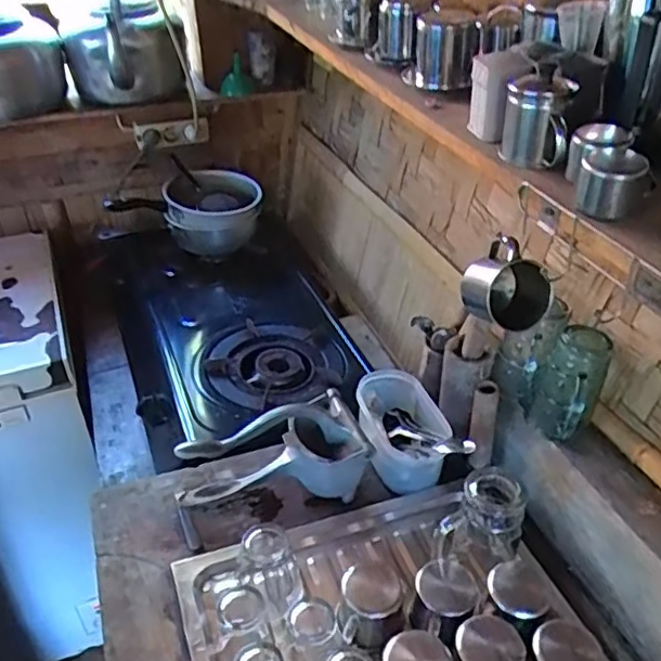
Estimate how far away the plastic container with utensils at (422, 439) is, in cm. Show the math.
Opposite edges: (357, 386), (439, 478)
Actual span ≈ 17.0 cm
Apparent span = √((439 - 357)² + (478 - 386)²) = 123 px
Focal length ≈ 650 px
Distance = focal length · actual span / apparent span = 650 · 17.0 / 123 = 89.8 cm
